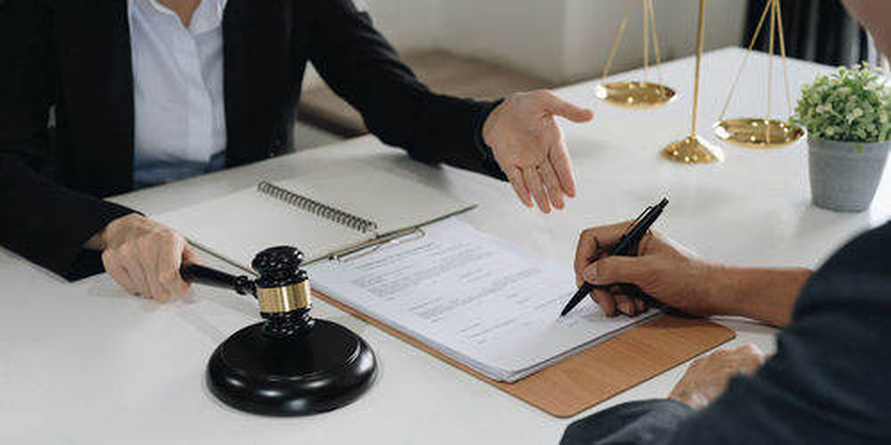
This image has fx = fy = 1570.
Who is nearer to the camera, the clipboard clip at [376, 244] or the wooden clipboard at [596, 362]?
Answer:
wooden clipboard
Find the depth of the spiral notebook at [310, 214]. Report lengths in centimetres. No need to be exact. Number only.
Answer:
153
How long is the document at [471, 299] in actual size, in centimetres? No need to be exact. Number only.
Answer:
30
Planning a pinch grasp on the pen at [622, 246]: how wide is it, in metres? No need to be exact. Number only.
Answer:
0.01
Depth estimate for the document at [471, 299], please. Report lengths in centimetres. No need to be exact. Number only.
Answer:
133
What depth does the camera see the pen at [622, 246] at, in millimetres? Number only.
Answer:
1329
